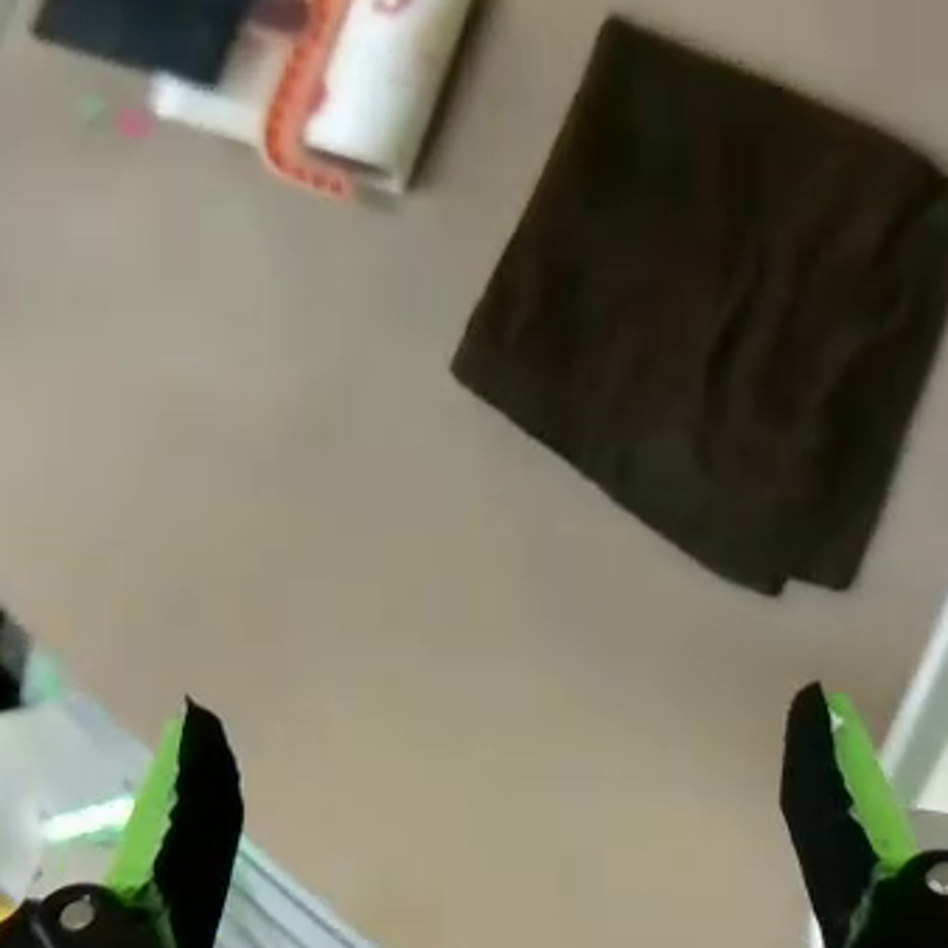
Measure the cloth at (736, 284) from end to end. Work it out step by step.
True size ≈ 16.1 cm
Endpoints: (634, 510), (819, 104)
Size in the image = √((819 − 634)² + (510 − 104)²) = 446 px
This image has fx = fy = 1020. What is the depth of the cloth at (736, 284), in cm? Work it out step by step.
Distance = focal length × true size ÷ size in the image = 1020 × 16.1 ÷ 446 = 36.8 cm
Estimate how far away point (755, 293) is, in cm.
34.3
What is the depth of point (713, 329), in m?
0.350
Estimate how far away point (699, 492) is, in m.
0.350
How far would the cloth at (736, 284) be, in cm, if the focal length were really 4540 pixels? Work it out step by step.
Distance = focal length × true size ÷ size in the image = 4540 × 16.1 ÷ 446 = 163.9 cm
